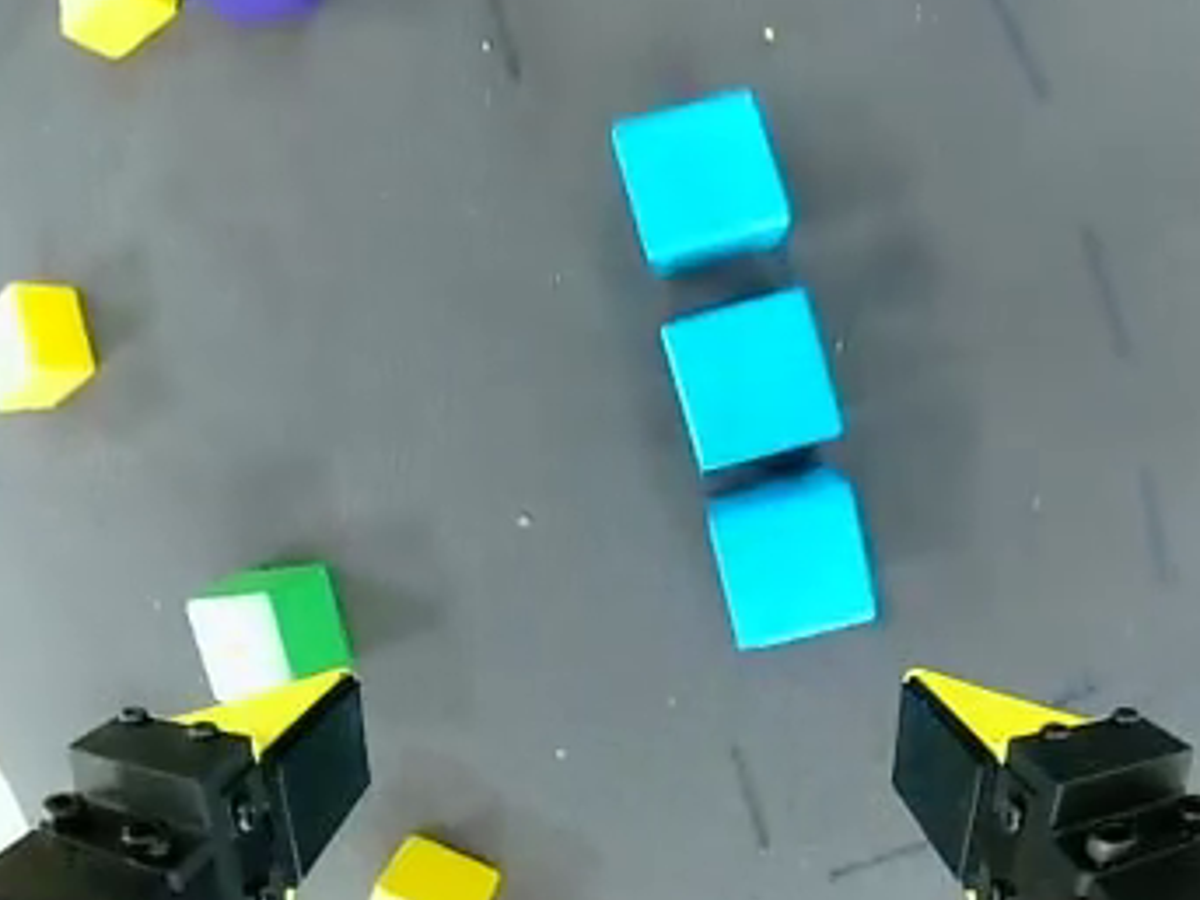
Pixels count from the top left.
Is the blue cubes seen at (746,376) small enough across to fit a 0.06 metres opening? Yes
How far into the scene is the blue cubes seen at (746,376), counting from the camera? 0.14 metres
